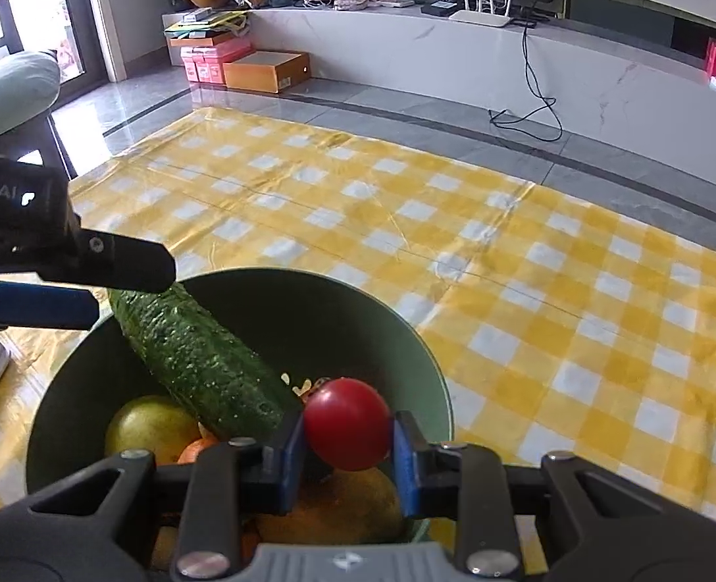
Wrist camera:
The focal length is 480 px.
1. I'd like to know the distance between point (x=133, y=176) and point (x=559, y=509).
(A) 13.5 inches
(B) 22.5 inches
B
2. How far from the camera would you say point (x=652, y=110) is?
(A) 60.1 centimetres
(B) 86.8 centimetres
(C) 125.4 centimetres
C
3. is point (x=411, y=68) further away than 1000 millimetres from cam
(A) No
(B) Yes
B
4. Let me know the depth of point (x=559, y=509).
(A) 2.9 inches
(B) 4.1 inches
A
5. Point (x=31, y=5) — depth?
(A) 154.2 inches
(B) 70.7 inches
B
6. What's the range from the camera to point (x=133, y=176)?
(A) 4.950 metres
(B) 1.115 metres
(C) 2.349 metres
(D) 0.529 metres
D
